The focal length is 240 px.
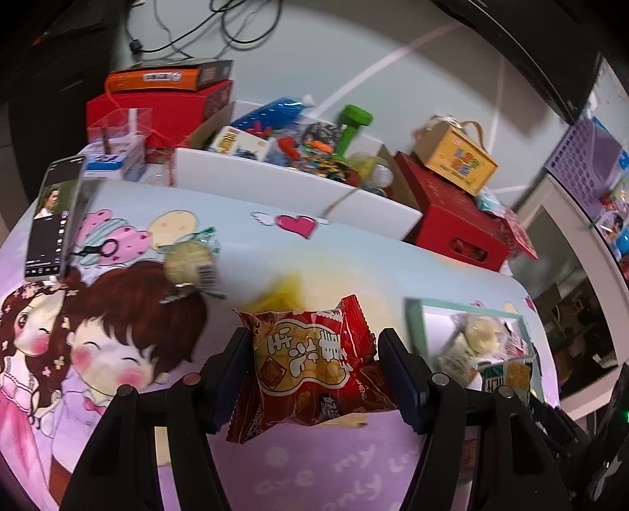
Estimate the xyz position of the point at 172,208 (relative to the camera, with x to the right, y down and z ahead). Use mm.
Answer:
(-178, -79, 261)

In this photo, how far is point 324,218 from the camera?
0.378 meters

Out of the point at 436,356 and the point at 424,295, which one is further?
the point at 424,295

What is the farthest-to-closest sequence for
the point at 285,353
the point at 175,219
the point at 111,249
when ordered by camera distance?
the point at 175,219
the point at 111,249
the point at 285,353

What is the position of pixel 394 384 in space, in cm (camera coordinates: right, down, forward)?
(3.2, 4.5, 8.4)

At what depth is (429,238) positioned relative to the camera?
0.443 metres

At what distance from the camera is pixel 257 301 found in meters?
0.229

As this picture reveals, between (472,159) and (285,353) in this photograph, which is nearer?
(285,353)

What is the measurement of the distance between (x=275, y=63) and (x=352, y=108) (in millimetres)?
219

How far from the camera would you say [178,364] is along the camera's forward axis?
6.56 inches

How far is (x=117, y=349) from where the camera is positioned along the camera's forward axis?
0.148m

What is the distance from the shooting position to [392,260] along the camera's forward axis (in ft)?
1.104

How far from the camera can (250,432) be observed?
0.084 meters

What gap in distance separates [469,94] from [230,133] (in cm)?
61.2

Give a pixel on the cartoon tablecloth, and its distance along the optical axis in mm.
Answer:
(117, 353), 147 mm

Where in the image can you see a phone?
(53,218)

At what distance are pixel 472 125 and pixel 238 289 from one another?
701 millimetres

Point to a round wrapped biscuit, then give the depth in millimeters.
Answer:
(188, 261), 207 millimeters

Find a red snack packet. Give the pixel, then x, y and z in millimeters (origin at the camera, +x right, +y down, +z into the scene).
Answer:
(310, 365), at (-1, 39, 94)

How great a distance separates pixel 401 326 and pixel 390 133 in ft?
1.709

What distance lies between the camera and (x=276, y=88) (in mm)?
461
